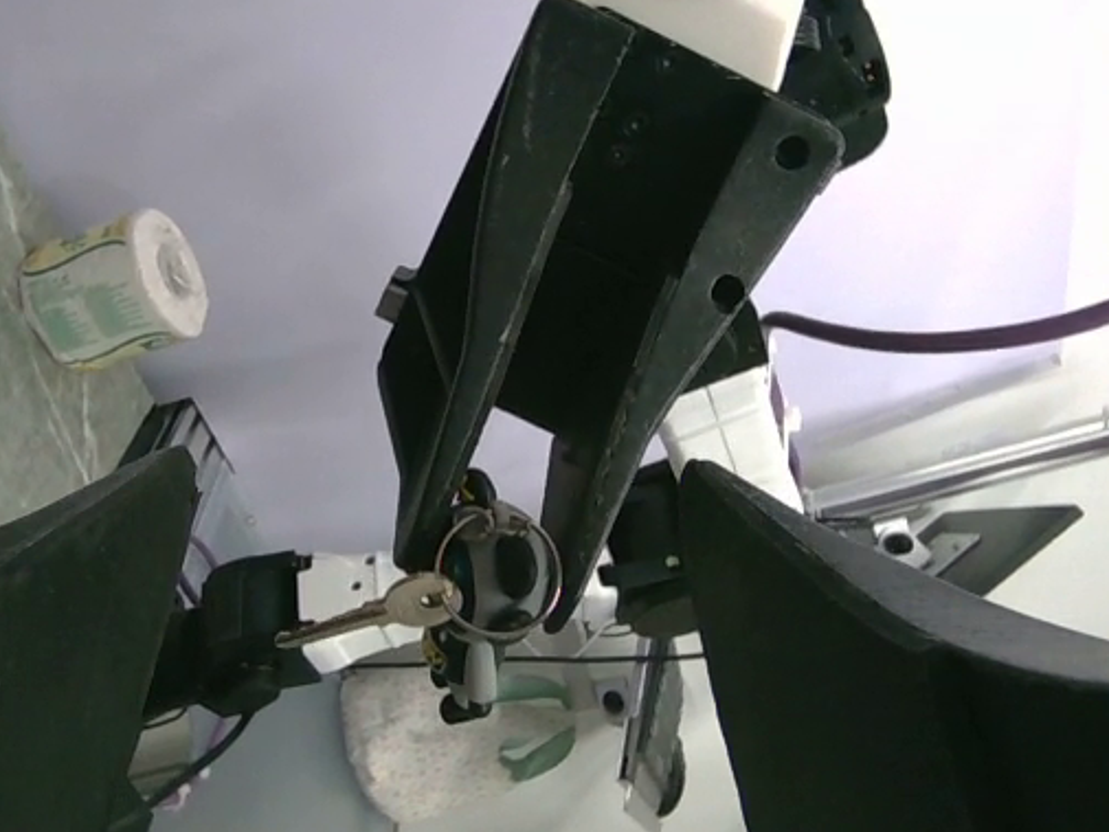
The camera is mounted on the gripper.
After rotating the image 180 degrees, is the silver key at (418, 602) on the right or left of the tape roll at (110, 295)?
left

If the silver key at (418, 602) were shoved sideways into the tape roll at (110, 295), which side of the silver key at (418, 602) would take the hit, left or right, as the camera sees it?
left

